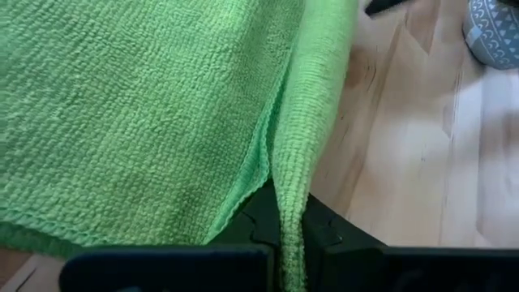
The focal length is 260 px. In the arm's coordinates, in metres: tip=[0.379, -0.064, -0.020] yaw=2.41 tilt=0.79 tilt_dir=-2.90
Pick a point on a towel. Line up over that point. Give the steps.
Towel: at (293, 199)
Spot straight below the gripper: (277, 195)
Error right in the image ≈ -0.013 m (measured in the arm's xy plane; from this camera angle, the point appears right of the landing spot)
Error up in the image ≈ -0.004 m
Image right, in the arm's axes = (cos(yaw), sin(yaw)) = (cos(2.41), sin(2.41)) = (-0.744, 0.668)
Image up, in the arm's axes = (-sin(yaw), cos(yaw)) = (-0.668, -0.744)
Move = error right · image right + error up · image up = -0.013 · (-0.744, 0.668) + (-0.004) · (-0.668, -0.744) = (0.012, -0.006) m
New position = tip + move = (0.379, -0.064) + (0.012, -0.006) = (0.391, -0.070) m
Length of the move = √(0.012² + (-0.006)²) = 0.013 m
Lined up already (within 0.02 m)? 0.013 < 0.02, so yes
